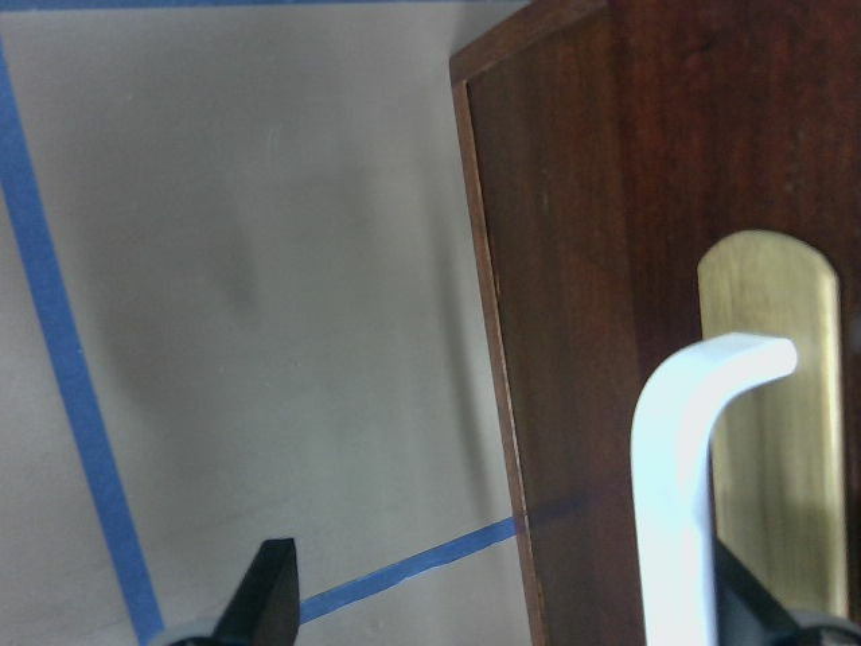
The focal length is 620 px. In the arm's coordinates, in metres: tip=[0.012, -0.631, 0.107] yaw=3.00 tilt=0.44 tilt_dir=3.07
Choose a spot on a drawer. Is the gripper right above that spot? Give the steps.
Drawer: pixel (565, 271)
Spot straight below the gripper: (353, 446)
Error right in the image ≈ 0.060 m
Error up in the image ≈ 0.071 m
Image right, in the arm's axes = (cos(yaw), sin(yaw)) = (cos(3.00), sin(3.00)) = (-0.990, 0.141)
Image up, in the arm's axes = (-sin(yaw), cos(yaw)) = (-0.141, -0.990)
Move = error right × image right + error up × image up = 0.060 × (-0.990, 0.141) + 0.071 × (-0.141, -0.990) = (-0.069, -0.062) m
Target = tip + move = (0.012, -0.631) + (-0.069, -0.062) = (-0.057, -0.693) m
Distance to move = √((-0.069)² + (-0.062)²) = 0.093 m
Lined up (within 0.02 m)? 0.093 ≥ 0.02, so no
